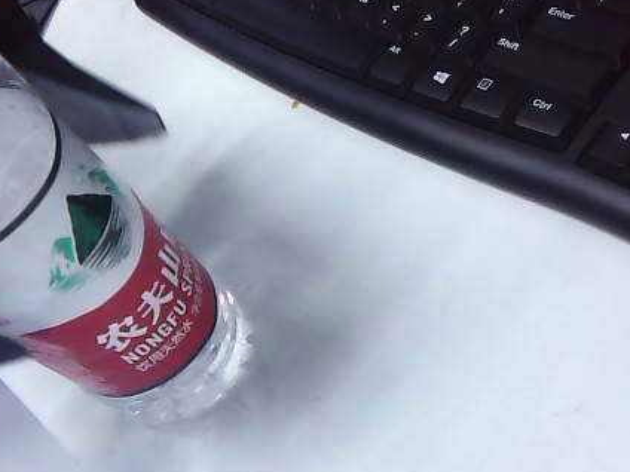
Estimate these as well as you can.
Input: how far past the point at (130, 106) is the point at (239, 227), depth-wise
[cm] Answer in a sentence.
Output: Along the depth axis, the point at (239, 227) lies beyond the point at (130, 106) by 6.3 cm.
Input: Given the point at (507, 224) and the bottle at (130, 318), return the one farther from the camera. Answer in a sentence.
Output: Checking the point at (507, 224) against the bottle at (130, 318), the farther from the camera turns out to be the point at (507, 224).
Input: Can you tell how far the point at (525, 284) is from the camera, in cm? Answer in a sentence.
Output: Looking through the camera, the point at (525, 284) is about 24.6 cm away.
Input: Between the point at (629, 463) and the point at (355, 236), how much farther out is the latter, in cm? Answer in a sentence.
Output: Seen from the camera, the point at (355, 236) lies further off than the point at (629, 463) by about 7.4 cm.
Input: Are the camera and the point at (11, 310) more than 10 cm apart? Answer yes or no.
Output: yes
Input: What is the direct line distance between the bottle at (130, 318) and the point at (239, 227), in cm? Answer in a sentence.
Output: The estimated distance from the point at (239, 227) to the bottle at (130, 318) is 10.4 cm.
